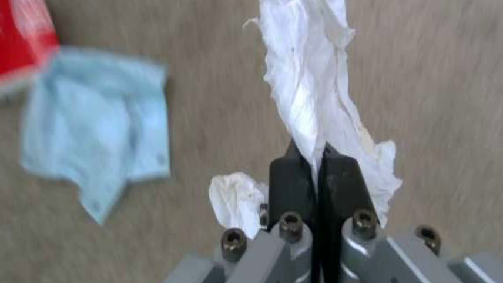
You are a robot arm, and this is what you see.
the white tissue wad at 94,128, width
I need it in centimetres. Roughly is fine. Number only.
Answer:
12
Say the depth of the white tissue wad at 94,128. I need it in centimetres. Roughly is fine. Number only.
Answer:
23
